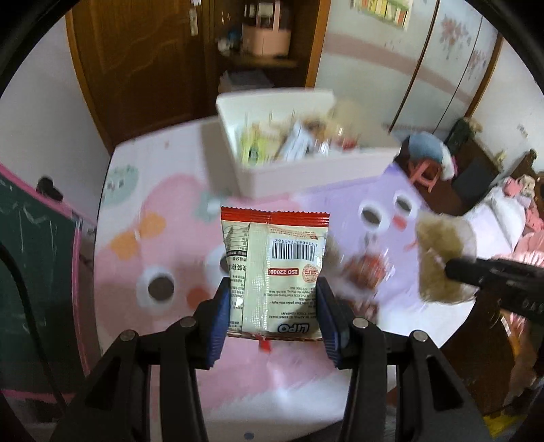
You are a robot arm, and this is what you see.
point (282, 371) camera range:
21.4 centimeters
nearer of point (118, 102) and point (237, 368):
point (237, 368)
Euclidean distance point (118, 102) to point (368, 284):
162.8 centimeters
depth difference (point (183, 176) farther than point (322, 352)):
12.7 centimeters
point (286, 353) depth estimate:
22.7 centimeters
point (368, 284) distance from lens:
26.2 centimeters
